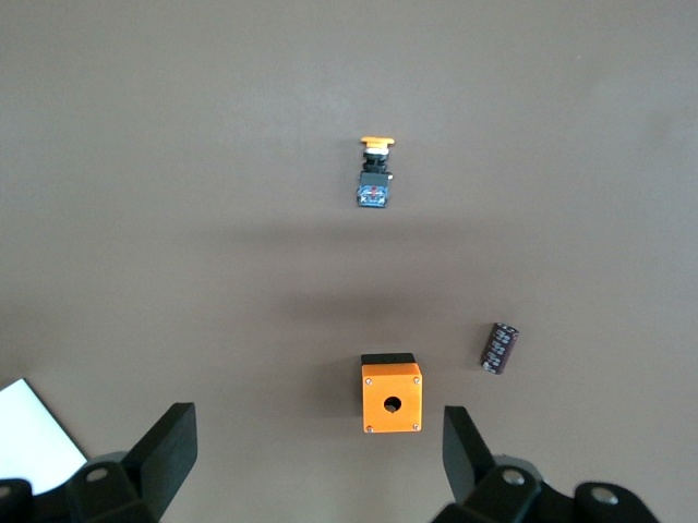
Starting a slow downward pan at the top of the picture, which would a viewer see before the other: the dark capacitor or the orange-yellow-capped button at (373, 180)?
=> the orange-yellow-capped button
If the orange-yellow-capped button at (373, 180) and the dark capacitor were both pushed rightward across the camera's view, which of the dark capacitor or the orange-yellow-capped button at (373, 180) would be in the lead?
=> the dark capacitor
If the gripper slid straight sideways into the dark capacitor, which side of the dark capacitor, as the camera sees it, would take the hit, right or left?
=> left
